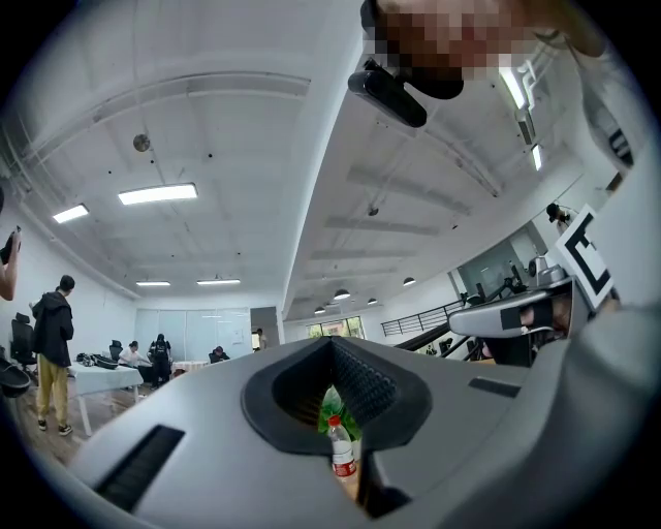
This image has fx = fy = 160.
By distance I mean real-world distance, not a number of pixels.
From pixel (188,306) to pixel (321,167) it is 5.77m.
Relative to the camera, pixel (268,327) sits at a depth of 4.64m.
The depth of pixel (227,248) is 3.75m.
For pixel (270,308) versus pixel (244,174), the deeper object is pixel (270,308).
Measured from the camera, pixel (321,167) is 0.91m away.
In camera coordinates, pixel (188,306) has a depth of 3.91m.
